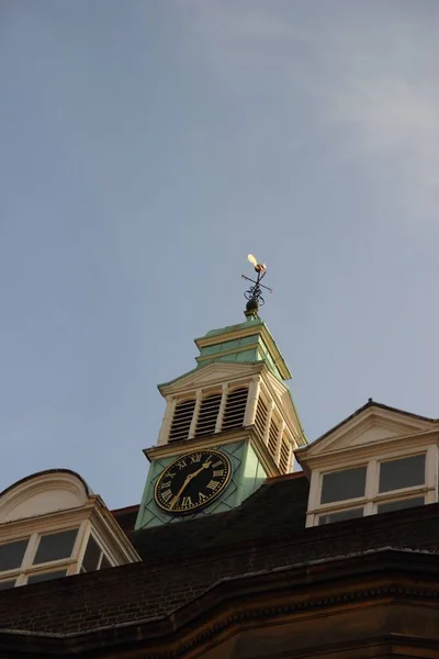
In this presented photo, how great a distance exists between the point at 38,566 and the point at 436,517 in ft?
25.0

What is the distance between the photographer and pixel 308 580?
18953mm

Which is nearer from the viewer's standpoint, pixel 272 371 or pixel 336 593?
pixel 336 593

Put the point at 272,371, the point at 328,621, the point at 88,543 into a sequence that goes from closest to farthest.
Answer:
1. the point at 328,621
2. the point at 88,543
3. the point at 272,371

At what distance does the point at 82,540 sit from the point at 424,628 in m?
8.45

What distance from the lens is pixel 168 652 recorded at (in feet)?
64.8

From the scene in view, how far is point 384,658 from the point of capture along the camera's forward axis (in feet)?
57.6

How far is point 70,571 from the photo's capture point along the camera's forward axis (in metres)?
24.1

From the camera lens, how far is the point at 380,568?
18609 millimetres

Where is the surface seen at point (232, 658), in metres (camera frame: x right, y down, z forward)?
(0.17, 4.45, 18.73)

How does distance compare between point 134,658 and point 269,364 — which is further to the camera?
point 269,364

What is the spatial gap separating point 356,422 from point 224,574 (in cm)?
482

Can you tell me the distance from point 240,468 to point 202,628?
11620 mm

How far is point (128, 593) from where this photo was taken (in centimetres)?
2233

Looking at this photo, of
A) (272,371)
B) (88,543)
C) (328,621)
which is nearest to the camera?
(328,621)

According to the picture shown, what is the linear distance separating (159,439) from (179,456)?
1384 millimetres

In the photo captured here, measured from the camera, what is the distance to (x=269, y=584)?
62.7 feet

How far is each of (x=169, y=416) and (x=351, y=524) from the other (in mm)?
13626

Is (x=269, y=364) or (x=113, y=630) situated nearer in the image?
(x=113, y=630)

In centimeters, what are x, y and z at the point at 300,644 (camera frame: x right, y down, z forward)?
(108, 419, 1845)

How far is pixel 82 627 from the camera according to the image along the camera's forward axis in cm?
2202

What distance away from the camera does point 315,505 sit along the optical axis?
78.7 feet

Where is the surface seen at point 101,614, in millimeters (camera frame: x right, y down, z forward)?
(-1887, 4555, 22125)
